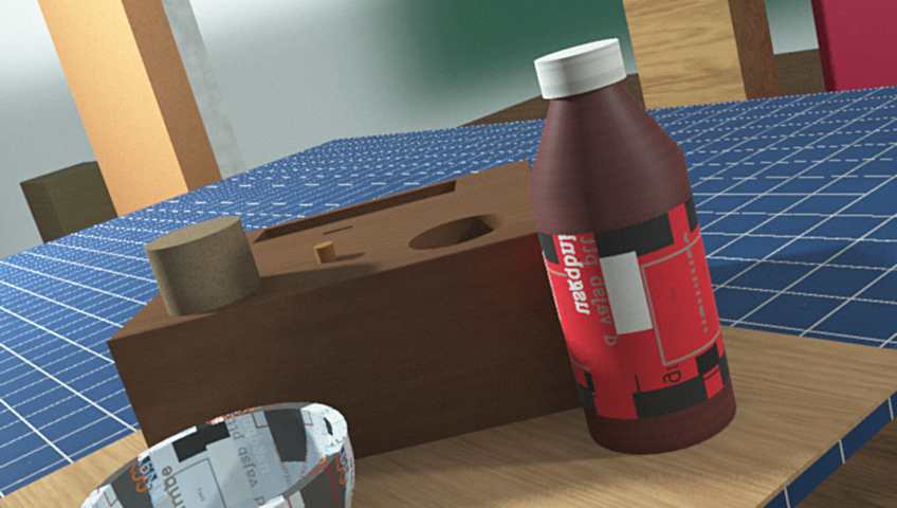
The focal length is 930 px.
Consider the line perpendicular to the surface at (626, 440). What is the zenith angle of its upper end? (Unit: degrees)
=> 90
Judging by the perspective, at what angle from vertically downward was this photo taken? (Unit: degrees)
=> 75
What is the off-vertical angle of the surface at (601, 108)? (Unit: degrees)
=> 29
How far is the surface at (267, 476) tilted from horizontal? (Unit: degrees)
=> 62
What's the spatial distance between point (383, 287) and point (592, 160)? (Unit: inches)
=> 4.3
